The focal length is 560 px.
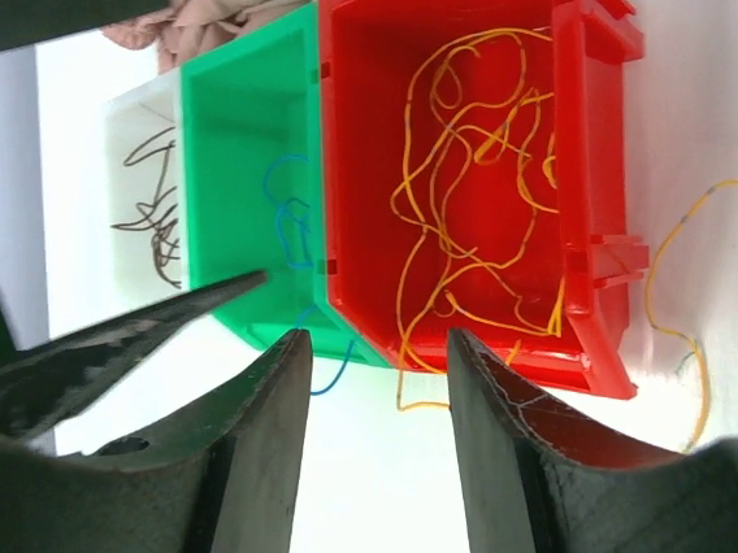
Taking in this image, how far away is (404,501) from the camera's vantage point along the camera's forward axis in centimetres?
33.9

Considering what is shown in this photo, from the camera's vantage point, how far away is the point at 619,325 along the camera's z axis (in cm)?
22.6

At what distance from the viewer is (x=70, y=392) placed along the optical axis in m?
0.130

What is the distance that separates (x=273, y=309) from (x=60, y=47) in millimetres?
507

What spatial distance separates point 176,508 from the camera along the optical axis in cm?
5.3

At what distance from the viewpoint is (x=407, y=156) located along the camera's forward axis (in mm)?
279

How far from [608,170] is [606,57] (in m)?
0.044

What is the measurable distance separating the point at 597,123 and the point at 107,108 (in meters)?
0.345

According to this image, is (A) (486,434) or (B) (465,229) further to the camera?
(B) (465,229)

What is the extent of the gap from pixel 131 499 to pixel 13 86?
2.796 feet

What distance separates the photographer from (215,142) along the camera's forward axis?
0.344 m

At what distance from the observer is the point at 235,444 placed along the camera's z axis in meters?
0.075

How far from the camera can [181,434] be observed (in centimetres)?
7.9

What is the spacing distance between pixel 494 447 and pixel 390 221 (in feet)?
0.656

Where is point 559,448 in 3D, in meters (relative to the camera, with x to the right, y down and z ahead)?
(0.025, 0.022, 0.071)

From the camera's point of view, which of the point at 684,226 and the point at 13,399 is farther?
the point at 684,226

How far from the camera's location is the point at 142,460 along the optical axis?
6.4 centimetres

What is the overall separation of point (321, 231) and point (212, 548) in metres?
0.205

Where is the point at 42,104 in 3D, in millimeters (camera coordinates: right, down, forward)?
(-409, -216, 707)

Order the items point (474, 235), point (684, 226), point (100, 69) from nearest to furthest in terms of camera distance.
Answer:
point (684, 226)
point (474, 235)
point (100, 69)

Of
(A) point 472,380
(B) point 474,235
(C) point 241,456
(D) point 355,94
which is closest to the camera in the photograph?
(C) point 241,456

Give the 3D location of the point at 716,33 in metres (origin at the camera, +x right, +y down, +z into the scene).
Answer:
(0.138, -0.097, 0.218)

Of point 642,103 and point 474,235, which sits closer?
point 642,103
